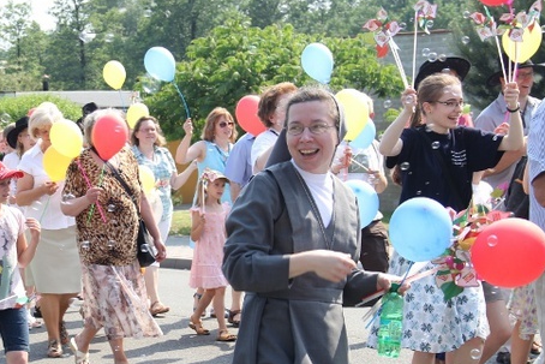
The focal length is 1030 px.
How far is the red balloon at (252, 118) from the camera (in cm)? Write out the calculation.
Endpoints: (247, 95), (255, 136)
Real size ≈ 37.5 cm
Apparent size = sqrt((255 - 247)^2 + (136 - 95)^2) = 42 px
Distance from the camera = focal length * real size / apparent size = 1030 * 37.5 / 42 = 919.6 cm
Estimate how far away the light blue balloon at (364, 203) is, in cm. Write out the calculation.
Endpoints: (350, 179), (367, 226)
Real size ≈ 28.1 cm
Apparent size = sqrt((367 - 350)^2 + (226 - 179)^2) = 50 px
Distance from the camera = focal length * real size / apparent size = 1030 * 28.1 / 50 = 578.9 cm
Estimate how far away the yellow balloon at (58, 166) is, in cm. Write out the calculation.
Endpoints: (58, 152), (50, 180)
Real size ≈ 23.5 cm
Apparent size = sqrt((58 - 50)^2 + (180 - 152)^2) = 29 px
Distance from the camera = focal length * real size / apparent size = 1030 * 23.5 / 29 = 834.7 cm
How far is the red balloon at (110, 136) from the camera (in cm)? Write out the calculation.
Endpoints: (107, 111), (107, 161)
Real size ≈ 36.1 cm
Apparent size = 161 - 111 = 50 px
Distance from the camera = focal length * real size / apparent size = 1030 * 36.1 / 50 = 743.7 cm
